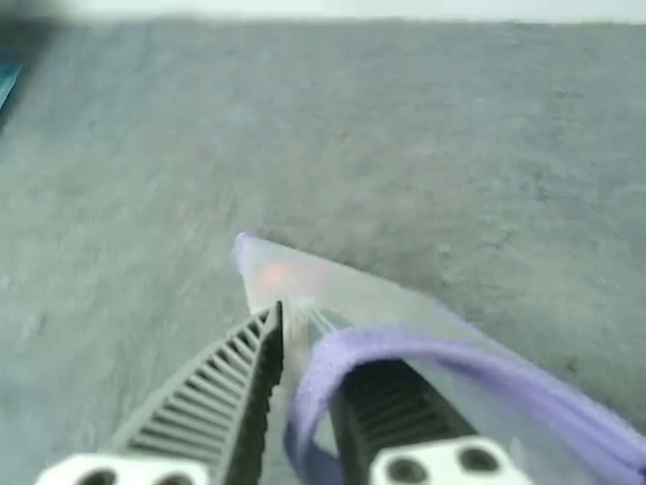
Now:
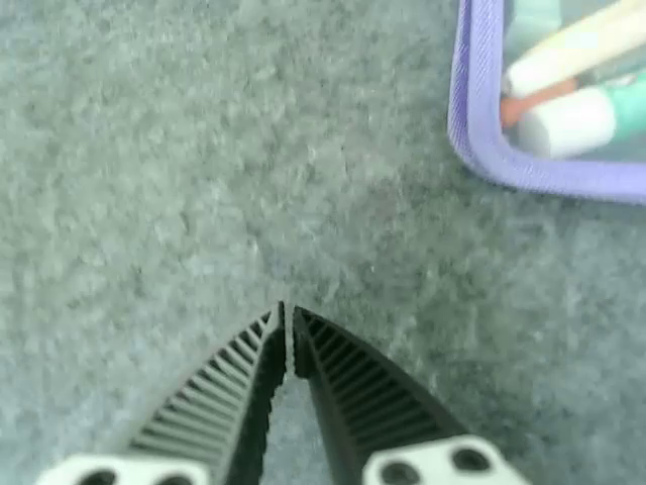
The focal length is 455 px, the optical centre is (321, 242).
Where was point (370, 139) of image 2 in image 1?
hidden
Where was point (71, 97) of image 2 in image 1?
[178, 279]
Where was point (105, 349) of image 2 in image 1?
hidden
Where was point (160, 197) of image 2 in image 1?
hidden
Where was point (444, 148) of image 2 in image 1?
hidden
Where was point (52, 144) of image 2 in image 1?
[161, 308]
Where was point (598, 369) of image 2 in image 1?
out of view
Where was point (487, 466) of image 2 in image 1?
on the gripper
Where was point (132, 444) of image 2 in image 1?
on the gripper
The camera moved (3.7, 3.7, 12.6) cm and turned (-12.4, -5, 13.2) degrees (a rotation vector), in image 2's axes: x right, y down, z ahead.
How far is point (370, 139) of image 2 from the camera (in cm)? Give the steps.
In image 1: hidden, so can't triangulate
Depth by eye ≈ 17.3 cm
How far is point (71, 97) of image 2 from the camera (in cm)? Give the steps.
In image 1: (178, 279)
Lens distortion: small
Corrected for the turn = (178, 279) rotated by (12.4, 5, -13.2) degrees = (221, 208)
Disparity in x = 221 − 71 = 150 px
Pixels from centre = 221 − 321 = -100 px
Depth = (focal length × move right − pixels from centre × move ahead) / disparity = (455 × 3.7 − (-100) × 12.6) / 150 = (1683.5 − (-1260)) / 150 = 2943.5 / 150 = 19.6 cm
